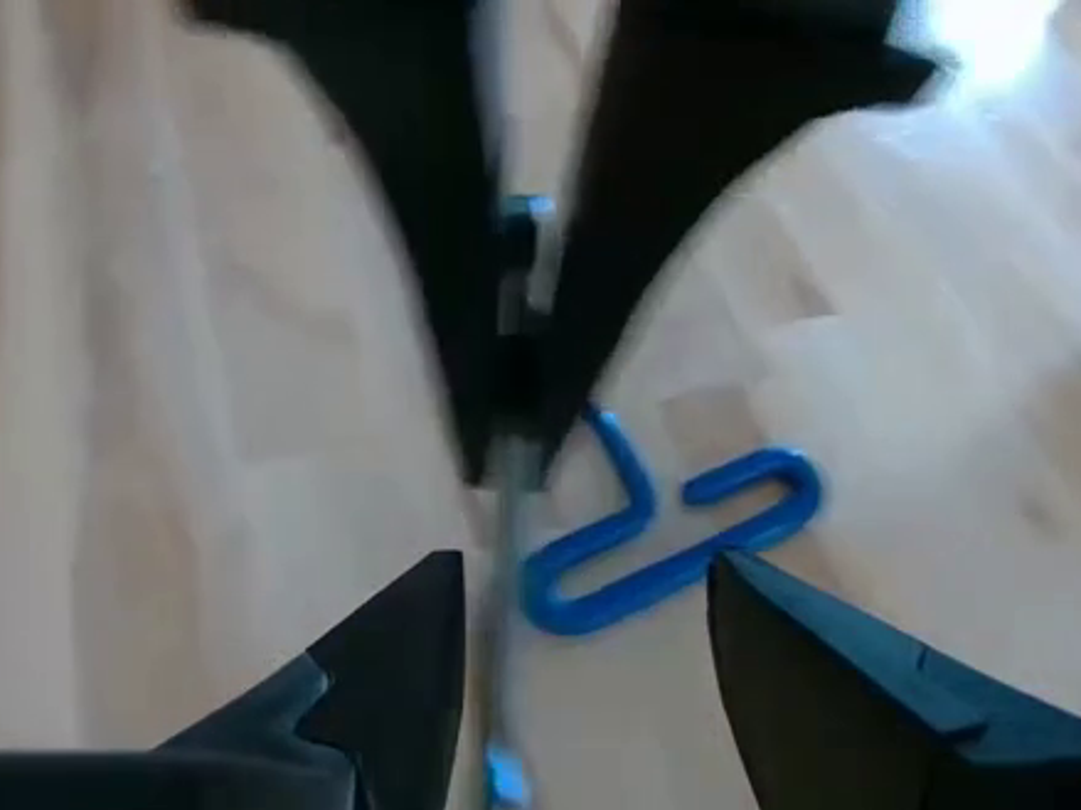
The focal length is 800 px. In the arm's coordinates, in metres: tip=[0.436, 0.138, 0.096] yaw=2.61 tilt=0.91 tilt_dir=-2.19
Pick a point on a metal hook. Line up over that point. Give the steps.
Metal hook: pixel (560, 614)
Going straight down, the gripper lands at: (510, 738)
Offset right in the image: about 0.013 m
Offset up in the image: about 0.032 m
Image right, in the arm's axes = (cos(yaw), sin(yaw)) = (cos(2.61), sin(2.61)) = (-0.862, 0.507)
Image up, in the arm's axes = (-sin(yaw), cos(yaw)) = (-0.507, -0.862)
Move = offset right * image right + offset up * image up = 0.013 * (-0.862, 0.507) + 0.032 * (-0.507, -0.862) = (-0.027, -0.021) m
Target = tip + move = (0.436, 0.138) + (-0.027, -0.021) = (0.409, 0.117) m
Length of the move = sqrt((-0.027)^2 + (-0.021)^2) = 0.034 m
Lined up to begin with (within 0.02 m)? 0.034 >= 0.02, so no
